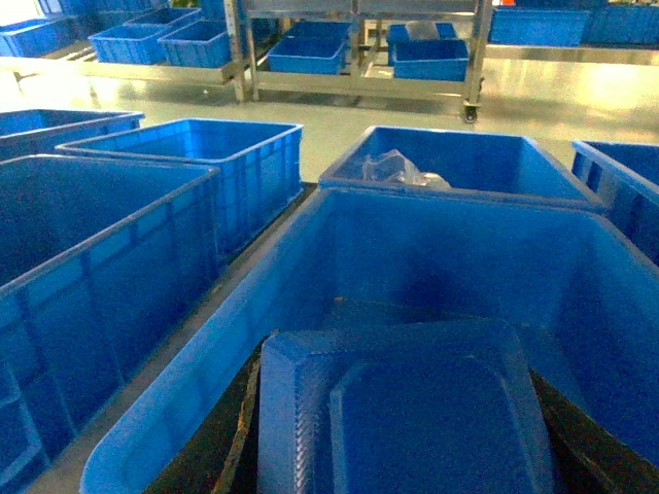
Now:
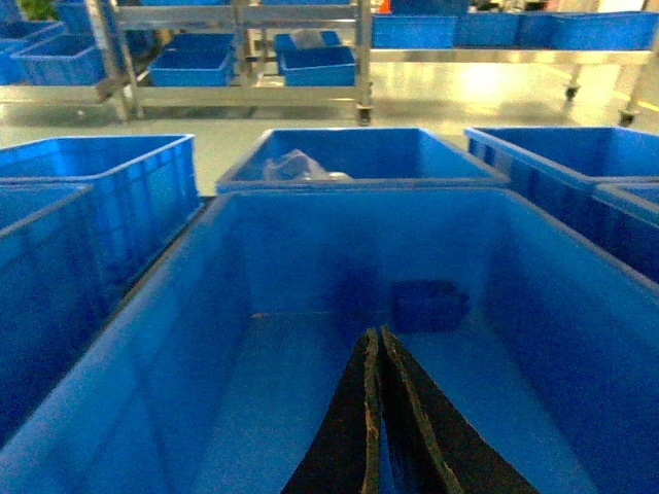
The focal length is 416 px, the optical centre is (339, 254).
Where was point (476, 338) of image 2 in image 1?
[543, 354]
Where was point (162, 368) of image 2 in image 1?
[262, 331]
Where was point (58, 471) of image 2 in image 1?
[195, 388]
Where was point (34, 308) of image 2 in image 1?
[167, 265]
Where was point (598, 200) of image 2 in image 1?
out of view
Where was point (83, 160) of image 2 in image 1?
[208, 139]
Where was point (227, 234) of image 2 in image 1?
[324, 225]
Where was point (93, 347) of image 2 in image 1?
[220, 306]
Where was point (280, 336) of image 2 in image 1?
[357, 320]
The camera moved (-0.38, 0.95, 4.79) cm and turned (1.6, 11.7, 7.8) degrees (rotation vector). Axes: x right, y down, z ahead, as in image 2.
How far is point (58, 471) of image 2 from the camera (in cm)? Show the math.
Same point in image 1: (195, 388)
Lens distortion: small
Corrected for the turn = (195, 388) rotated by (-1.6, -11.7, -7.8) degrees = (113, 441)
Disparity in x = 113 − 58 = 55 px
Pixels from centre = 113 − 339 = -226 px
Depth = (focal length × move right − pixels from centre × move ahead) ÷ disparity = (416 × (-0.38) − (-226) × 4.79) ÷ 55 = (-158.08 − (-1082.54)) ÷ 55 = 924.46 ÷ 55 = 16.8 cm
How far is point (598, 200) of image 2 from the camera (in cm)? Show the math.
Same point in image 1: out of view, so can't triangulate
Depth by eye ≈ 46.8 cm
